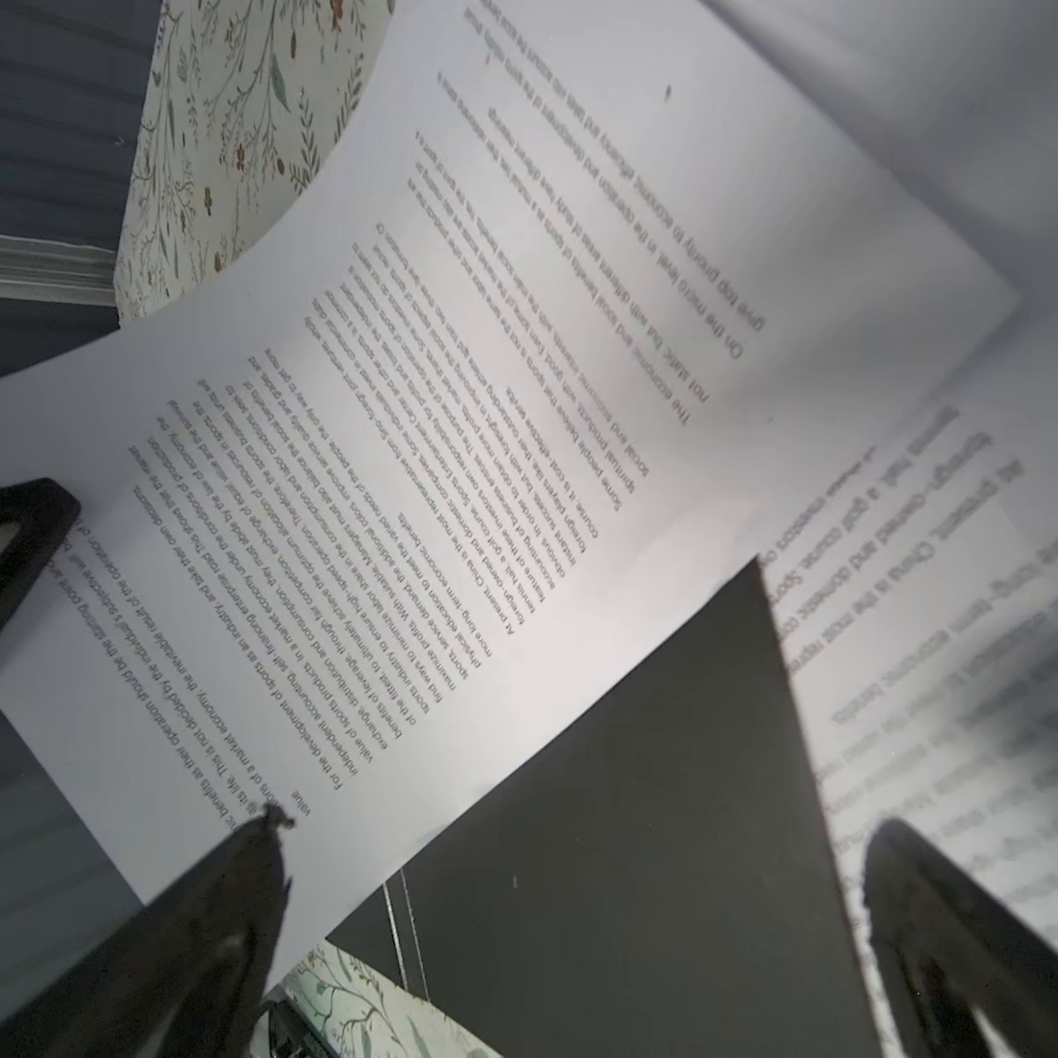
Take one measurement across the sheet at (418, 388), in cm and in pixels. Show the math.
True span ≈ 26.3 cm
Endpoints: (23, 735), (776, 76)
Span in the image = √((776 - 23)² + (735 - 76)²) = 1001 px
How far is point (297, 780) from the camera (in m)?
0.191
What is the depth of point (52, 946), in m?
0.594
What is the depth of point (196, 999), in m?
0.079
